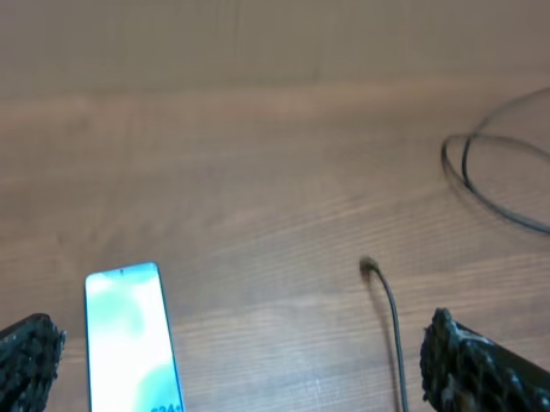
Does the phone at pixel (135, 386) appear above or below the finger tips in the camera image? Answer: below
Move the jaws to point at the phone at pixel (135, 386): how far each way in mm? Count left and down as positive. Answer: (96, 221)
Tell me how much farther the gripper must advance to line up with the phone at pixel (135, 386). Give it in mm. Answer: 156
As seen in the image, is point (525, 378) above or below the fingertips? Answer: below
